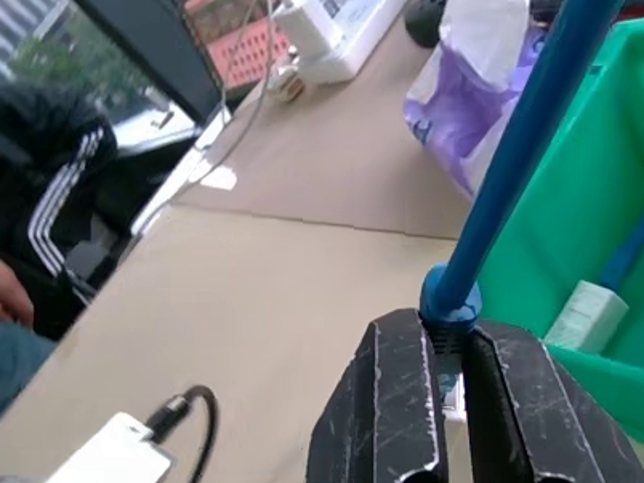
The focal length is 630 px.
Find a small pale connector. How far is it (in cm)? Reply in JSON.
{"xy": [585, 317], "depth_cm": 26.7}
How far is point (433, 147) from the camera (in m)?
0.391
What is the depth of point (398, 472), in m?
0.063
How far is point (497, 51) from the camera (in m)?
0.323
